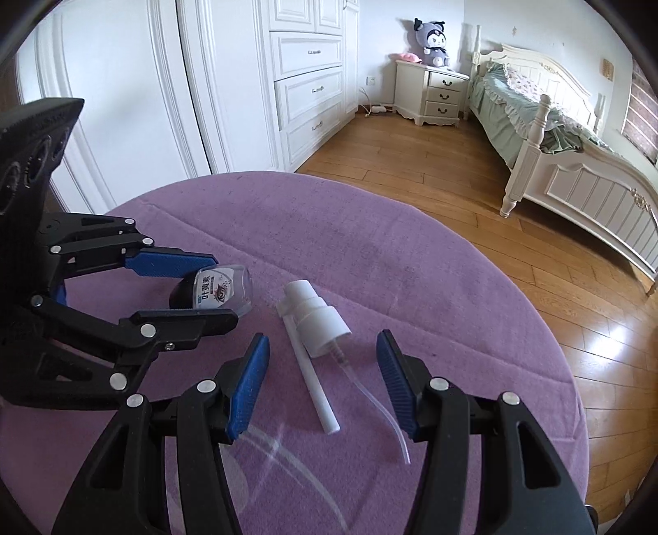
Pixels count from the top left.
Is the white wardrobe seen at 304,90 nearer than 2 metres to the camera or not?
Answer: yes
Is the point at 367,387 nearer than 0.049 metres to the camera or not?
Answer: no
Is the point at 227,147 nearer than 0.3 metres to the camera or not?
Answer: no
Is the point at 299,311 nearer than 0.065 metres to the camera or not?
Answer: no
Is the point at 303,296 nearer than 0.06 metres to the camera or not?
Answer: no
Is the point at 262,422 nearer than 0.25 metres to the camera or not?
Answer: yes
